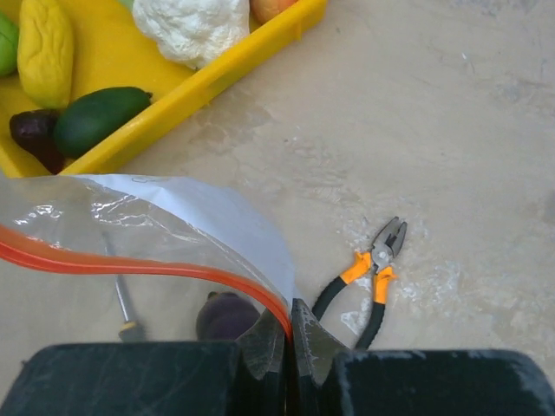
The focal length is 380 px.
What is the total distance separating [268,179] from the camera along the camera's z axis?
1.290 feet

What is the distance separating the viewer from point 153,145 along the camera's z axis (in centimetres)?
40.6

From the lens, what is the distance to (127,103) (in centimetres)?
36.3

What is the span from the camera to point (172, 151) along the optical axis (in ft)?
1.326

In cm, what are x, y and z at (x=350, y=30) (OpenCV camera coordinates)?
(8.4, -20.3, 42.8)

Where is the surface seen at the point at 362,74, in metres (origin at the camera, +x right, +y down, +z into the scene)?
(0.095, -0.149, 0.415)

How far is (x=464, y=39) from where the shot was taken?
42.0 centimetres

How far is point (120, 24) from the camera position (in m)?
0.435

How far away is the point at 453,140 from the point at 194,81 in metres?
0.272

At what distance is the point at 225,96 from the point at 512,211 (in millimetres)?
326

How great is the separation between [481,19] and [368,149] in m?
0.213

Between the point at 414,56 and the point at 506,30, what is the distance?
0.374 ft

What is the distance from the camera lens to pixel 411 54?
1.374 ft

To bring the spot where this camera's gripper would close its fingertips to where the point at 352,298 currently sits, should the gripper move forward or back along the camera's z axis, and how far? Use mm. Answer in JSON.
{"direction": "forward", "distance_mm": 217}

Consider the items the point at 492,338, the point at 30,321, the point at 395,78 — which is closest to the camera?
the point at 492,338

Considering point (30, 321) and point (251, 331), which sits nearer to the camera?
point (251, 331)

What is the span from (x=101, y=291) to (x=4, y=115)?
0.209 meters

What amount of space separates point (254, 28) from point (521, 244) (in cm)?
35.6

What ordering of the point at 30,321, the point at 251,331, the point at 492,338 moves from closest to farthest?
the point at 251,331, the point at 492,338, the point at 30,321

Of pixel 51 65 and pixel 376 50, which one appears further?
pixel 376 50

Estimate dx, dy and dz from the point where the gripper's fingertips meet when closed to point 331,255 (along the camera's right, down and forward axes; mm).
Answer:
(50, 9, 228)

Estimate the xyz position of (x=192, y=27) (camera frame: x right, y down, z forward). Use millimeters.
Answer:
(-79, -168, 353)

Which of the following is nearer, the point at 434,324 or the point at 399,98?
the point at 434,324

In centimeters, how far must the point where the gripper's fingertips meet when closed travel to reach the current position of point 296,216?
24.0

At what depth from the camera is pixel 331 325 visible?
1.177ft

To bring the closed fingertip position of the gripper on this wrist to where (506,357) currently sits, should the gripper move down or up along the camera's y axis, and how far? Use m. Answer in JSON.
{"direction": "up", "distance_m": 0.024}

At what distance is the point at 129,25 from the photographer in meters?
0.435
